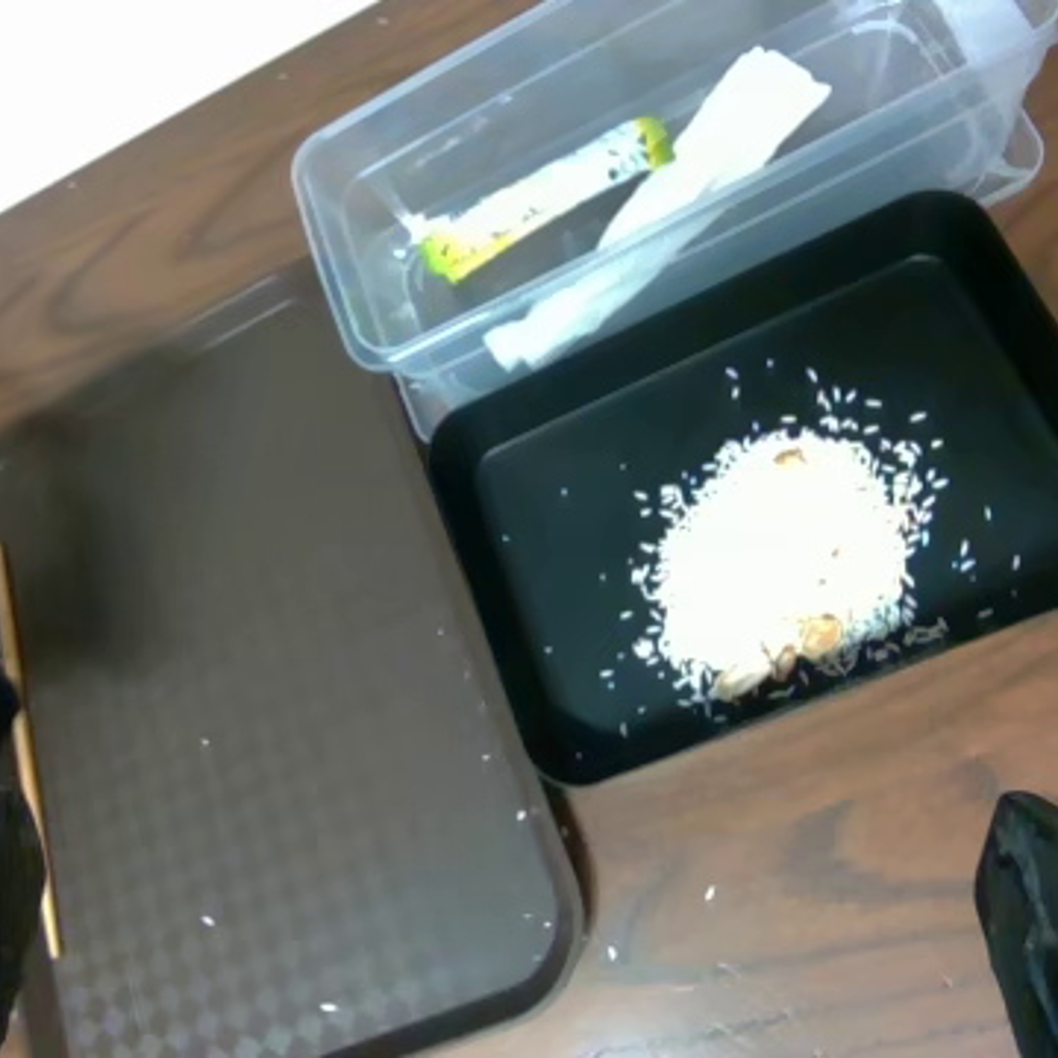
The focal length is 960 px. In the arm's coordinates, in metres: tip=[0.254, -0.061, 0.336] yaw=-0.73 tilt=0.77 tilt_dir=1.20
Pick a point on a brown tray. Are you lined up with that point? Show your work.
Brown tray: pixel (318, 900)
Where the gripper would land if lowered straight down: (757, 818)
Error right in the image ≈ -0.209 m
Error up in the image ≈ -0.039 m
Image right, in the arm's axes = (cos(yaw), sin(yaw)) = (cos(-0.73), sin(-0.73)) = (0.745, -0.667)
Image up, in the arm's axes = (-sin(yaw), cos(yaw)) = (0.667, 0.745)
Move = error right × image right + error up × image up = -0.209 × (0.745, -0.667) + (-0.039) × (0.667, 0.745) = (-0.182, 0.110) m
New position = tip + move = (0.254, -0.061) + (-0.182, 0.110) = (0.072, 0.049) m
Distance to move = √((-0.182)² + 0.110²) = 0.213 m
Lined up (within 0.02 m)? 0.213 ≥ 0.02, so no
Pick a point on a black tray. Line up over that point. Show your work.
Black tray: pixel (894, 307)
Where the gripper would land if lowered straight down: (757, 818)
Error right in the image ≈ 0.079 m
Error up in the image ≈ 0.229 m
Image right, in the arm's axes = (cos(yaw), sin(yaw)) = (cos(-0.73), sin(-0.73)) = (0.745, -0.667)
Image up, in the arm's axes = (-sin(yaw), cos(yaw)) = (0.667, 0.745)
Move = error right × image right + error up × image up = 0.079 × (0.745, -0.667) + 0.229 × (0.667, 0.745) = (0.212, 0.118) m
New position = tip + move = (0.254, -0.061) + (0.212, 0.118) = (0.466, 0.057) m
Distance to move = √(0.212² + 0.118²) = 0.243 m
Lined up already (within 0.02 m)? 0.243 ≥ 0.02, so no
